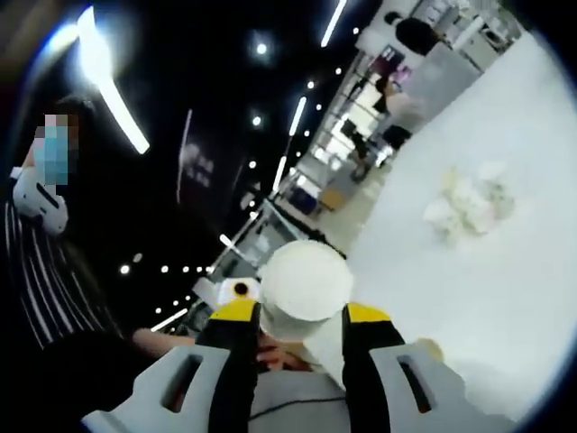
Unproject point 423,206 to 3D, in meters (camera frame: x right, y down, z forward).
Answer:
(0.357, -0.039, 0.464)

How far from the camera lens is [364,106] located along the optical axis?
4339 mm

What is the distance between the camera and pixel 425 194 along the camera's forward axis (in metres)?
0.483

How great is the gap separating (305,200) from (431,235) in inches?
199.30

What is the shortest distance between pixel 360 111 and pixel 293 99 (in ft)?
6.444

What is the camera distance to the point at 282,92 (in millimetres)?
3284

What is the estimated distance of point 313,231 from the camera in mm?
876

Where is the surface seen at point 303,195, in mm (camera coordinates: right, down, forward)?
(140, -690, 5372)

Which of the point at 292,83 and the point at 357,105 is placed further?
the point at 357,105

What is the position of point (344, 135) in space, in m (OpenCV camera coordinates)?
(1.228, -2.225, 4.627)

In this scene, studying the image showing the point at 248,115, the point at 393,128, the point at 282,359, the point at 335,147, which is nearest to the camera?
the point at 282,359

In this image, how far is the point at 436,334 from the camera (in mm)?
189

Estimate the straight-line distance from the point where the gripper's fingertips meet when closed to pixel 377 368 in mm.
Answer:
80

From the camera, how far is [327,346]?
409 mm

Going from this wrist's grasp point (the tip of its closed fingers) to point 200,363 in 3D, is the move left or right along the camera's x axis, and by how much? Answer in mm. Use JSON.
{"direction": "left", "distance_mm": 47}

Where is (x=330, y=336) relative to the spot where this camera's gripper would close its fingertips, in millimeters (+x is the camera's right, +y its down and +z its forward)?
(74, 258, 311)

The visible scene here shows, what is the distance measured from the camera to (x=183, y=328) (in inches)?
179.32

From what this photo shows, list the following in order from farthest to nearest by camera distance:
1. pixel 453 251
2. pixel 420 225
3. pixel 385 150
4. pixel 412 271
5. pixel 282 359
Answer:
pixel 385 150 > pixel 420 225 > pixel 412 271 > pixel 453 251 > pixel 282 359

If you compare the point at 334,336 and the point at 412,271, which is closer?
the point at 412,271

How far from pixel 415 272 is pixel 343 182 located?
4.942 metres

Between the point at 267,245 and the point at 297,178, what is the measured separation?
217.3cm

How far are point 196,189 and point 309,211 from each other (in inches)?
181.44

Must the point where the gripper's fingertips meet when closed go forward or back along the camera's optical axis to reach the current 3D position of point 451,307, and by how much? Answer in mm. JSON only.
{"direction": "forward", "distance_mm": 71}

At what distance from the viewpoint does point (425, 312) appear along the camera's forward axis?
0.795 feet

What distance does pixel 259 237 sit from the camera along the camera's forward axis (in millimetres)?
5593

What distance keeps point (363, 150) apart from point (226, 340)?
5277mm

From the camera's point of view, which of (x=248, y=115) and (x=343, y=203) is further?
(x=343, y=203)
